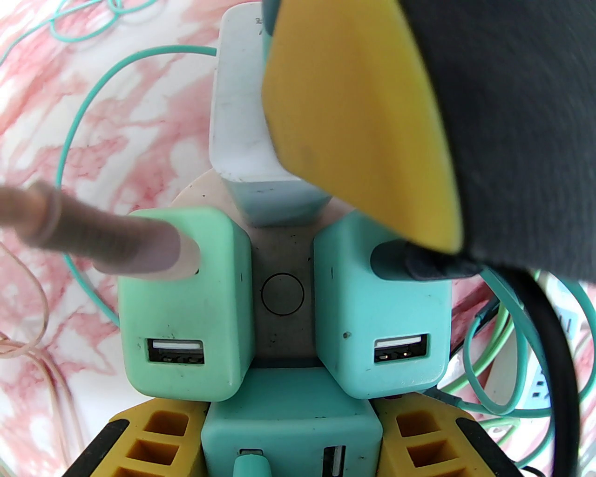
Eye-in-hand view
When painting this scene from back to front, would the teal plug be painted before the socket?
1. yes 2. no
Answer: 2
If objects in the photo were listed from top to bottom, which of the teal plug or the socket would come earlier?
1. the teal plug 2. the socket
Answer: 2
Would the teal plug take up more of the picture if it were relocated to the socket's position?
1. yes 2. no
Answer: 2
